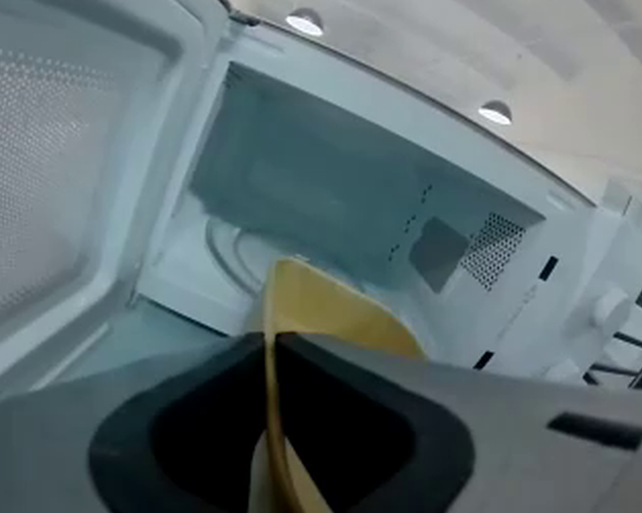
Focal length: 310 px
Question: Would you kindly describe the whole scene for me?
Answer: A gripper with dark fingertips is holding a thin-walled yellow object in front of a white microwave. The microwave is open, and its interior looks otherwise empty apart from a round plate or ring on its floor. Two round lights are visible on the ceiling above.

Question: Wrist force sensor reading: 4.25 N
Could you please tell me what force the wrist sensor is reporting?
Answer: 4.25 N

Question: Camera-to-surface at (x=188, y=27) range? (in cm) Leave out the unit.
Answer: 11.2

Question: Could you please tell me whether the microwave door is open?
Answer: Yes, the microwave door is open.

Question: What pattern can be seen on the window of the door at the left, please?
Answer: A grid of small dots

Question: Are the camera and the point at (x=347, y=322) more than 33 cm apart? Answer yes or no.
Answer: No.

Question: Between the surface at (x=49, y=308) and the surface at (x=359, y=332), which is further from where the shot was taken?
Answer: surface at (x=359, y=332)

